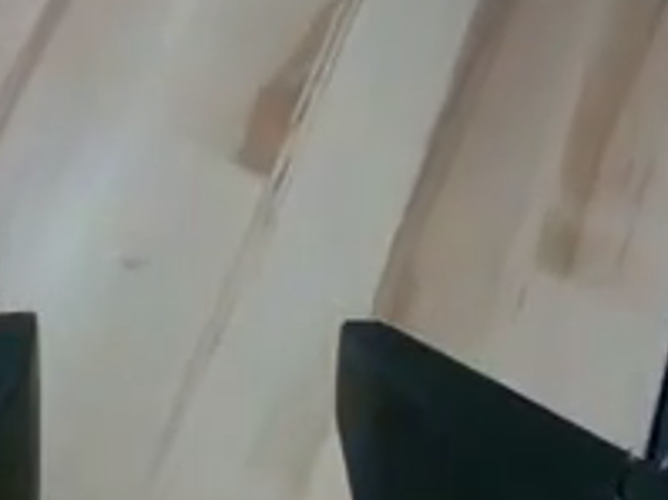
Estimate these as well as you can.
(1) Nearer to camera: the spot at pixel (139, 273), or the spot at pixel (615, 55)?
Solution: The spot at pixel (139, 273)
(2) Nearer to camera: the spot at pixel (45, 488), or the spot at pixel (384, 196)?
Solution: The spot at pixel (45, 488)
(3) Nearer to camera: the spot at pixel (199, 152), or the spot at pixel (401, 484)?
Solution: The spot at pixel (401, 484)
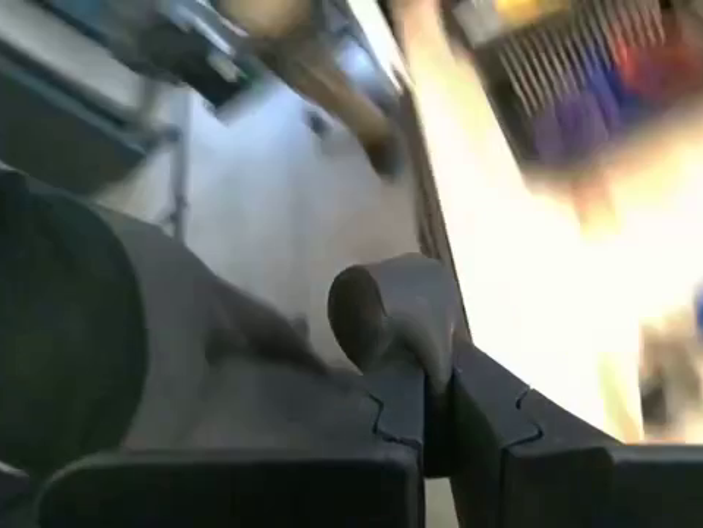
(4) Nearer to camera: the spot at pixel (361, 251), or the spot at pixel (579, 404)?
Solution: The spot at pixel (579, 404)
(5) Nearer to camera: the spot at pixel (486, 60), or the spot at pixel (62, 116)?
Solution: The spot at pixel (486, 60)
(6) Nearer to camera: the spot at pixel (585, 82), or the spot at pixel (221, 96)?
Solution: The spot at pixel (585, 82)
